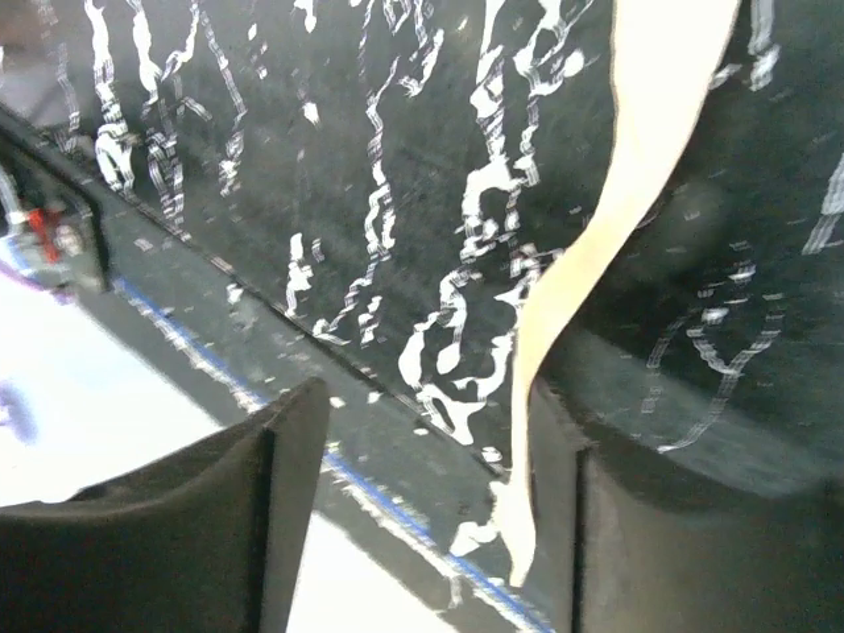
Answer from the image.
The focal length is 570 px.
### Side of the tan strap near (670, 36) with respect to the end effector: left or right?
Right.

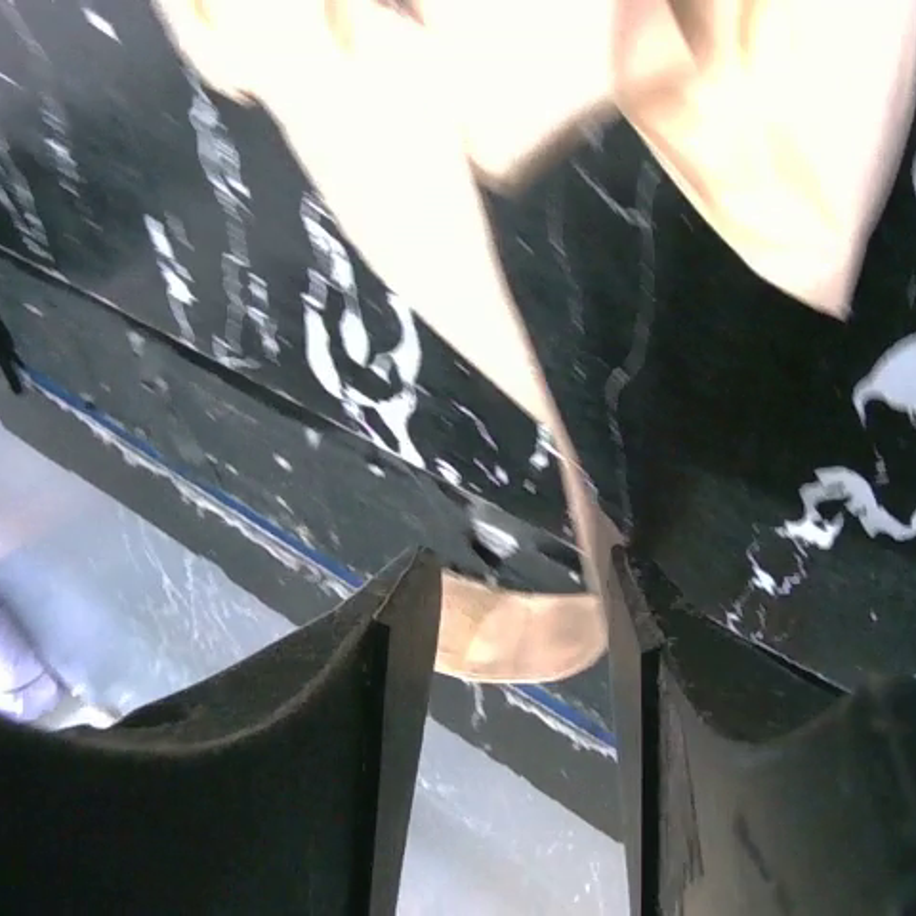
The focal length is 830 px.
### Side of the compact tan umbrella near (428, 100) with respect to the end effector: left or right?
Left.

